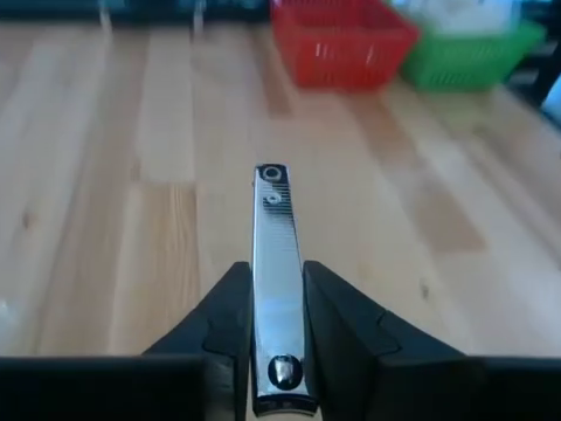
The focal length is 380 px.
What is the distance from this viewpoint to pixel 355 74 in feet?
1.180

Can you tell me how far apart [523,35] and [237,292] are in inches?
15.62

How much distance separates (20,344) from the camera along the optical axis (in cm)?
16.2

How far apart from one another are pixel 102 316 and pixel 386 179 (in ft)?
0.680

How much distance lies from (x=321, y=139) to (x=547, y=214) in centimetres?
16.5

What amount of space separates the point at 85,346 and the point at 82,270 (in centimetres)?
4.5

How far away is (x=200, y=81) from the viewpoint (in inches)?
13.99

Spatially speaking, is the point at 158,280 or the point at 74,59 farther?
the point at 74,59

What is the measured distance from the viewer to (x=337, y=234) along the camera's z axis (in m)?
0.237

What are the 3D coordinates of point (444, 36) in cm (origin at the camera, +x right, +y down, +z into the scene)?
(14.4, -15.3, 34.6)

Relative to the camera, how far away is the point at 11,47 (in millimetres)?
366

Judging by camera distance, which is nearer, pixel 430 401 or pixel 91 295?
pixel 430 401

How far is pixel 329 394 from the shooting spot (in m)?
0.078

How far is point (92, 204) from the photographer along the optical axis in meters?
0.229

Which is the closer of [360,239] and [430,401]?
[430,401]

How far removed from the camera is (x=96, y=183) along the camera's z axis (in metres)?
0.242

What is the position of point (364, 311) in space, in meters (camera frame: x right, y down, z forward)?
(0.016, 0.020, 0.076)

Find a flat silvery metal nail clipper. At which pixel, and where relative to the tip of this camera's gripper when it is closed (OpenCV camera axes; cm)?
[274,263], offset (-0.2, -0.5, -0.5)
